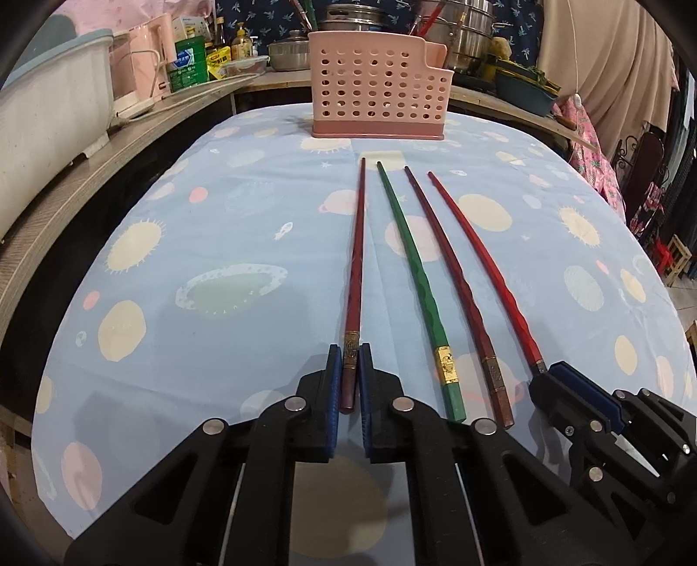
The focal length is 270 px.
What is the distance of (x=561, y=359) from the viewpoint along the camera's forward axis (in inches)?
4.89

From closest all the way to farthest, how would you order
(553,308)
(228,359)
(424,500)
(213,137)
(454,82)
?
(424,500) < (228,359) < (553,308) < (213,137) < (454,82)

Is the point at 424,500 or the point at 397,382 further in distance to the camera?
the point at 397,382

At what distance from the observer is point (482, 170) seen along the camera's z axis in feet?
0.87

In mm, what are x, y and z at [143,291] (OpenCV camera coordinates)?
(-149, 6, 151)

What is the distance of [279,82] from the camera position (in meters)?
0.50

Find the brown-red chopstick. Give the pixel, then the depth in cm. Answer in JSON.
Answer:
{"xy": [464, 291], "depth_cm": 15.4}

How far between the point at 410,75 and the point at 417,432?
13.98 inches

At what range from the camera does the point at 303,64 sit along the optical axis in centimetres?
65.2

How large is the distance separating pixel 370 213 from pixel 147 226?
20.8 centimetres

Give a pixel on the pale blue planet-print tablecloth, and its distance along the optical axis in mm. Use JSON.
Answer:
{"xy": [174, 226], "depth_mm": 194}

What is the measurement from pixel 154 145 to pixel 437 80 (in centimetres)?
42.1

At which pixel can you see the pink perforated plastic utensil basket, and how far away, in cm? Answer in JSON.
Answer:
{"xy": [374, 87], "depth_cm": 26.3}

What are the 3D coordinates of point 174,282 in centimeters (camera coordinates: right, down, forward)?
(-12.1, 0.0, 15.7)

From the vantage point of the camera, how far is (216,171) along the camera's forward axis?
0.25 metres

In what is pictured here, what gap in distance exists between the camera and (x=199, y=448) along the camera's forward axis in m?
0.05

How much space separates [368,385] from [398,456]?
0.03 m

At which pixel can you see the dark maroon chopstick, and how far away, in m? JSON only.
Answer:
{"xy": [356, 265], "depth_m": 0.167}

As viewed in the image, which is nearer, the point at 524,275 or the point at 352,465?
the point at 352,465

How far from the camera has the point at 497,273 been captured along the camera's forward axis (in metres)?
0.16

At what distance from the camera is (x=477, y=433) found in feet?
0.20
